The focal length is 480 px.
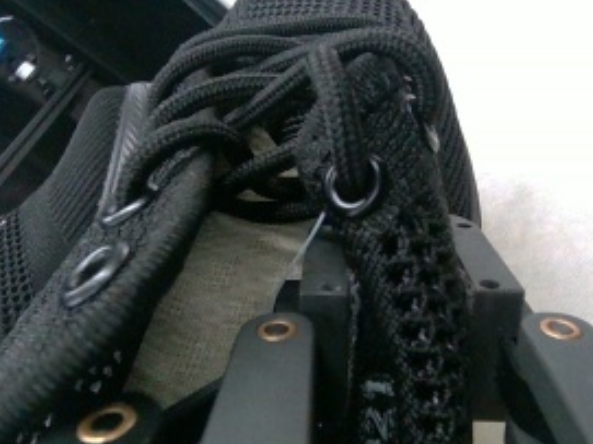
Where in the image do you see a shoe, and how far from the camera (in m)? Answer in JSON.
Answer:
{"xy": [368, 182], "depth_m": 0.080}

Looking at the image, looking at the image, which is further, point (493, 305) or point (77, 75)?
point (77, 75)

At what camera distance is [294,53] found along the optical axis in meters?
0.097

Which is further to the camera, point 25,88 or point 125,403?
point 25,88

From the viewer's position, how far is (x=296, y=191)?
0.099 meters

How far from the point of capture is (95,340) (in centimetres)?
6.9

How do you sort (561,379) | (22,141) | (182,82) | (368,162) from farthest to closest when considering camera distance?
(22,141), (182,82), (368,162), (561,379)

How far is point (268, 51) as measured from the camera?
0.330 ft

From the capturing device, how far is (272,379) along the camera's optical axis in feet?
0.203

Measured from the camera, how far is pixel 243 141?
9.4 cm

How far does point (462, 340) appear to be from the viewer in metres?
0.072

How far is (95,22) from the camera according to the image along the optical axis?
4.774ft

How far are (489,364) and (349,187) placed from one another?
0.122 ft

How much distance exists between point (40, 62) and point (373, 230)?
1540mm

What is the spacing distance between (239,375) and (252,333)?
0.40 inches

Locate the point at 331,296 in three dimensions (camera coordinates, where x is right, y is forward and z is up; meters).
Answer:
(0.006, 0.075, -0.012)

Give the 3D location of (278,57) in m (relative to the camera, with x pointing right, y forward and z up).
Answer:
(-0.003, 0.098, 0.033)
